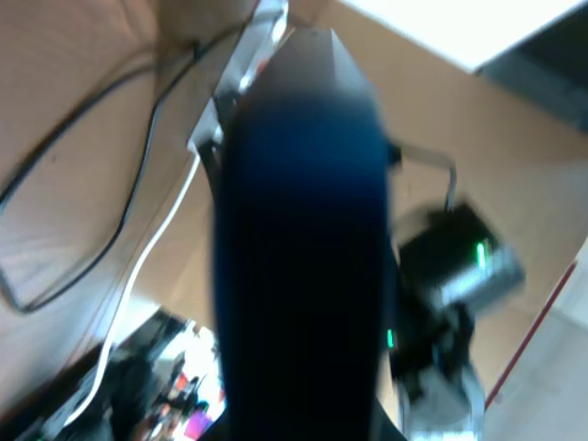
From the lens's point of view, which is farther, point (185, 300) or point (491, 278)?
point (185, 300)

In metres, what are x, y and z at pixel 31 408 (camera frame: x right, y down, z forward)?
(-0.293, 0.210, 0.453)

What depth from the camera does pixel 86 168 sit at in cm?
30.0

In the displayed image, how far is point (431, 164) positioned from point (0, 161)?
80.8 cm

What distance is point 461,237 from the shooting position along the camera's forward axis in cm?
25.2

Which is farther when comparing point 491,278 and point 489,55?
point 489,55

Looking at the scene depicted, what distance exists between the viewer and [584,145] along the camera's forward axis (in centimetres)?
85.7

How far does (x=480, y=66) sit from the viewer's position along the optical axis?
83.6cm

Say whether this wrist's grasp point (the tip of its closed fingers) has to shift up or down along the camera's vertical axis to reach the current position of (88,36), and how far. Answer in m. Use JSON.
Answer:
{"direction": "up", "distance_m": 0.137}

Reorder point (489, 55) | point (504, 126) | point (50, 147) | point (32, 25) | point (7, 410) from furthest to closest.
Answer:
point (504, 126) → point (489, 55) → point (7, 410) → point (50, 147) → point (32, 25)

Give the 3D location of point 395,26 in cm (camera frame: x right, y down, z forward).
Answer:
(22.1, -42.5, 85.7)

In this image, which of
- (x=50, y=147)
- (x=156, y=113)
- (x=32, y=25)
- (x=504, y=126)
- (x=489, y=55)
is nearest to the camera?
(x=32, y=25)

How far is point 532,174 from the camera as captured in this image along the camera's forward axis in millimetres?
866

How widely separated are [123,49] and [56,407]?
0.423m

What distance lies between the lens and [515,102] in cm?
86.1

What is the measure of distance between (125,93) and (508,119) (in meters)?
0.837

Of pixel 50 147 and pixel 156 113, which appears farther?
pixel 156 113

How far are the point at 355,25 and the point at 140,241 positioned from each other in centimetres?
67.1

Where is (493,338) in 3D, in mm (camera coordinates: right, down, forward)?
(462, 274, 898)

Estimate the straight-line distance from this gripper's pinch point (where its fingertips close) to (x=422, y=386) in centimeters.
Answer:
21.0

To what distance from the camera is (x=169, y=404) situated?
218.4cm

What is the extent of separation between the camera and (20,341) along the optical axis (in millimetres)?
350

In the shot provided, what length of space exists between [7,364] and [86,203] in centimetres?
15.9

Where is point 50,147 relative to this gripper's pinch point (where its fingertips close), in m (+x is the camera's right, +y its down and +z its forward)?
(-0.151, -0.078, 0.152)

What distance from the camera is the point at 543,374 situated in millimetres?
3099

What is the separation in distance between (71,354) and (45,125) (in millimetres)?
375

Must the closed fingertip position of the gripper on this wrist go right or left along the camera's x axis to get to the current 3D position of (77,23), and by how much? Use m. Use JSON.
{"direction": "left", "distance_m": 0.117}
